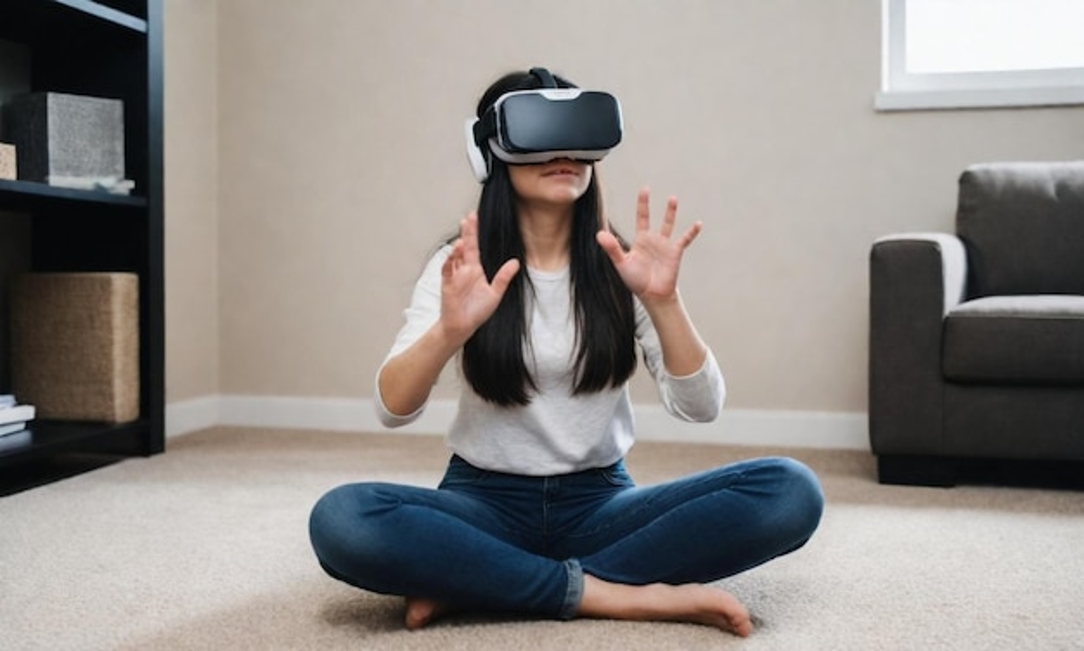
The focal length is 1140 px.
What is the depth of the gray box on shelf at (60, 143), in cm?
265.6
